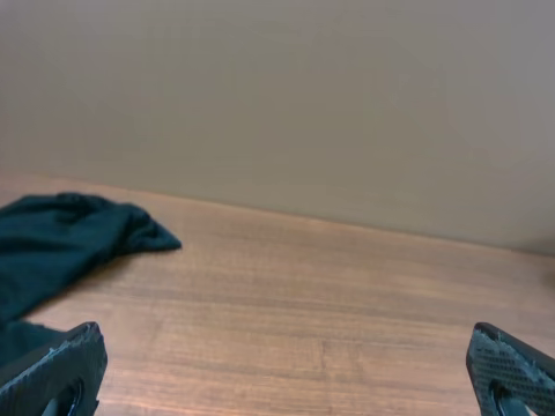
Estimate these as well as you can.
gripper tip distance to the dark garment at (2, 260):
399 millimeters
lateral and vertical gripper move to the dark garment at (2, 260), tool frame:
left: 288 millimeters / down: 137 millimeters
